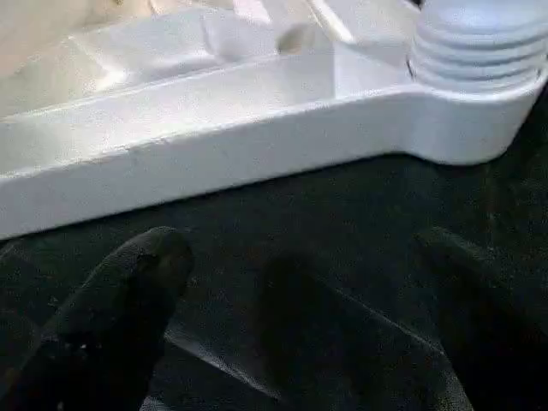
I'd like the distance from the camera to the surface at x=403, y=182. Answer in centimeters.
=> 18.5 cm
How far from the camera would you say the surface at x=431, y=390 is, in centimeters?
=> 12.0 cm
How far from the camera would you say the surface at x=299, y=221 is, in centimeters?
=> 17.9 cm
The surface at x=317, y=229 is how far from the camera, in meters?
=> 0.174 m
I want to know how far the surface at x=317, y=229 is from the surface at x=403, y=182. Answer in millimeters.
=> 56 mm
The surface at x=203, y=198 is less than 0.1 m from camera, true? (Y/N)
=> N
